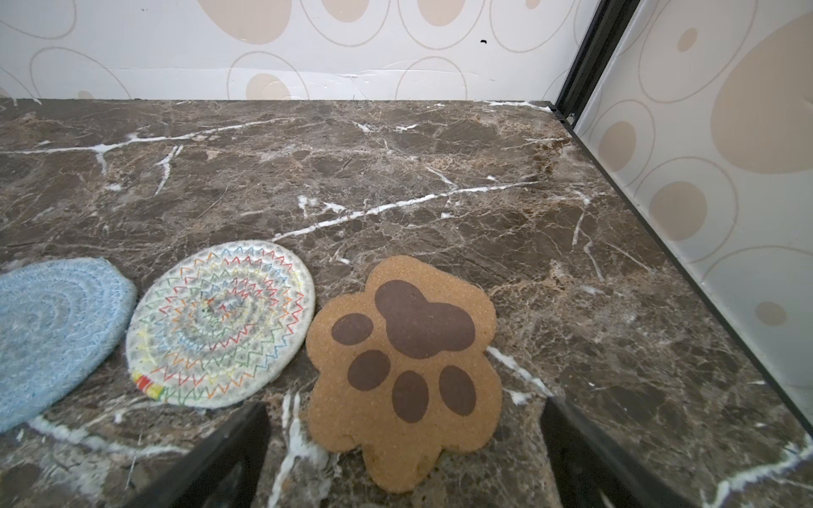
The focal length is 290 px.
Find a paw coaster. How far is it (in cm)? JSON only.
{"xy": [408, 352], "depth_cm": 17.2}
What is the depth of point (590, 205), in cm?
26.4
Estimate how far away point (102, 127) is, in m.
0.296
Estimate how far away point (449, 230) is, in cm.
23.7
